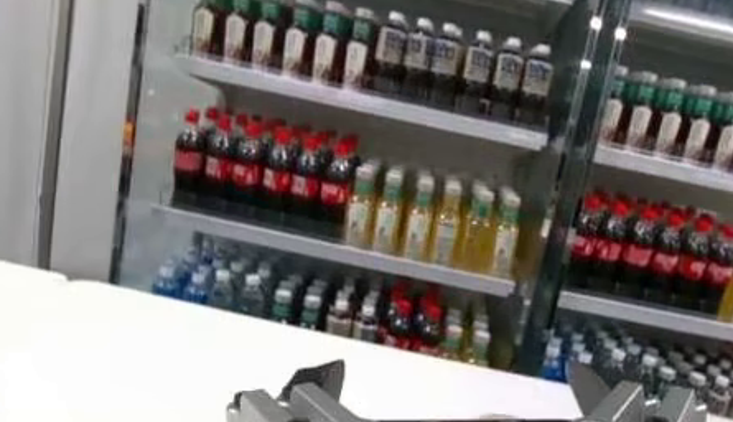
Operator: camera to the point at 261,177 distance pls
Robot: 1.35 m, roughly.
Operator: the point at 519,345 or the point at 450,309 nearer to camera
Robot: The point at 519,345 sits closer.
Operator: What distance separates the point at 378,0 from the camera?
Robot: It's 1.54 m away.
